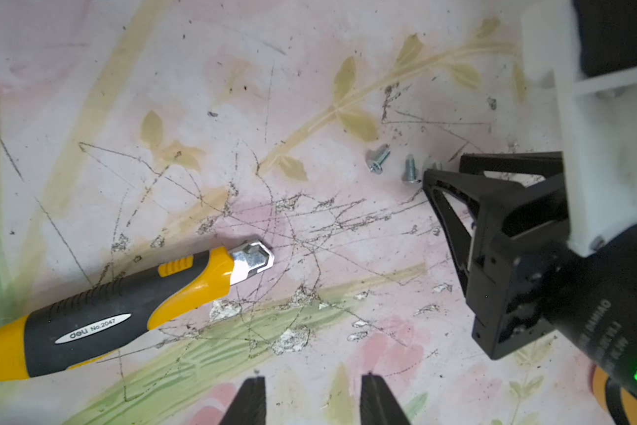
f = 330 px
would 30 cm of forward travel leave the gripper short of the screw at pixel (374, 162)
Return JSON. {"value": false}
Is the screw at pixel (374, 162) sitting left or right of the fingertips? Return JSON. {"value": "right"}
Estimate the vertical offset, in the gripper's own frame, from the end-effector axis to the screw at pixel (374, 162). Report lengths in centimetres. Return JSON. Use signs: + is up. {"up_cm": 1.6}
